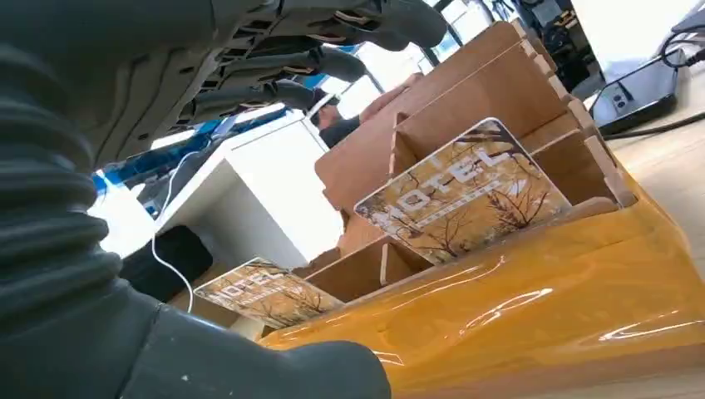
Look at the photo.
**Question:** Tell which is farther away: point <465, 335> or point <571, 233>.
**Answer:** point <465, 335>

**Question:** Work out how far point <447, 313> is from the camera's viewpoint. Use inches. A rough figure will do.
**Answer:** 6 inches

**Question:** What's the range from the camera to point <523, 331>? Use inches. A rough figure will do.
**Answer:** 5 inches

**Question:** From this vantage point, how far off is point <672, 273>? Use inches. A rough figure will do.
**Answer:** 4 inches

